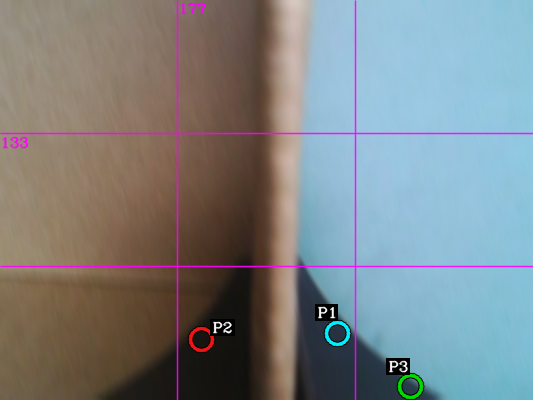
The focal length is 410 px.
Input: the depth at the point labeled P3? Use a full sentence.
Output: Along the camera's viewing axis, the point labeled P3 is 2.5 inches out.
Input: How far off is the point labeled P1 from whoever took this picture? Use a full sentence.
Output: The depth of the point labeled P1 is 3.2 inches.
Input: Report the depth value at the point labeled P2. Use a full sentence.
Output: The camera is separated from the point labeled P2 by 3.1 inches.
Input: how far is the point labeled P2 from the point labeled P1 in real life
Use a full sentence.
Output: The actual distance between the point labeled P1 and the point labeled P2 is close to 1.0 inches.
